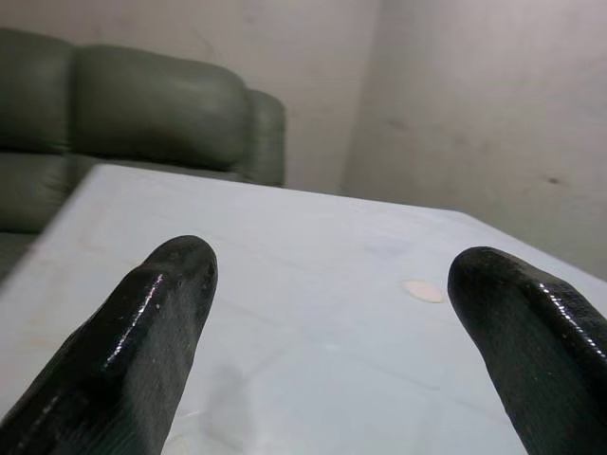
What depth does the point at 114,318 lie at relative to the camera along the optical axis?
63mm

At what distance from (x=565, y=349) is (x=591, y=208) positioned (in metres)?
0.94

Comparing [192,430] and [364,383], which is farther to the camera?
[364,383]

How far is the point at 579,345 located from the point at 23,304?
1.098ft

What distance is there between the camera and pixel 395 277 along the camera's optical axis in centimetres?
46.3

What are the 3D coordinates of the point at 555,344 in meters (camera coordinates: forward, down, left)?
(0.065, 0.020, -0.042)

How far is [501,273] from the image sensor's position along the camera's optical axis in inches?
3.26

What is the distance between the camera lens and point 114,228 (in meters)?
0.43

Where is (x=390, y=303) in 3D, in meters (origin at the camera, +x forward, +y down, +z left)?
(0.398, 0.080, -0.084)

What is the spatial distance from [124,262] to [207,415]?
7.91 inches

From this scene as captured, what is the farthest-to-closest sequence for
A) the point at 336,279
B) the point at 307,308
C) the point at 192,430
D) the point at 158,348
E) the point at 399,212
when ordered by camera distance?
the point at 399,212, the point at 336,279, the point at 307,308, the point at 192,430, the point at 158,348

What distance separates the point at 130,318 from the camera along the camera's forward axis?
6.3cm

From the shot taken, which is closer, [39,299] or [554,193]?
[39,299]

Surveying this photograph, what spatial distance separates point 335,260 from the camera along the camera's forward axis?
1.561 ft

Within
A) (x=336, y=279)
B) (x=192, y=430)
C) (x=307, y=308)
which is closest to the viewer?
(x=192, y=430)

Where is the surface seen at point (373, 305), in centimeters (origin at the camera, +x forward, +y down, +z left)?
(38.8, 8.0, -6.5)

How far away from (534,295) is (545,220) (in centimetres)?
96.7

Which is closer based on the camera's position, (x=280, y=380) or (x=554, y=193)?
(x=280, y=380)

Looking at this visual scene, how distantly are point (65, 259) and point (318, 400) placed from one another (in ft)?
0.86

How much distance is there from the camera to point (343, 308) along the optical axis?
1.216ft

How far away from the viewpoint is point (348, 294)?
1.312 feet

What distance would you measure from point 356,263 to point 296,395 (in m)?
0.24

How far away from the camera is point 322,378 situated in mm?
273
